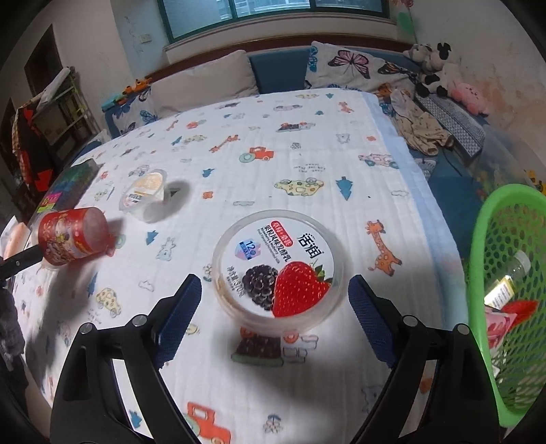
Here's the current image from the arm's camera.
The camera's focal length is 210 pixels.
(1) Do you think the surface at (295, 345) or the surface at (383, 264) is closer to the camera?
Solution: The surface at (295, 345)
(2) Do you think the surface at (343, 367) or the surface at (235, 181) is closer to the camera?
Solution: The surface at (343, 367)
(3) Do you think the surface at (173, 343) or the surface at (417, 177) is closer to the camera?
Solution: The surface at (173, 343)
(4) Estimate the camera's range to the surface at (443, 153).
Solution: 0.653 m
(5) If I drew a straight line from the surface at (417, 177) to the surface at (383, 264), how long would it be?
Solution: 0.124 m
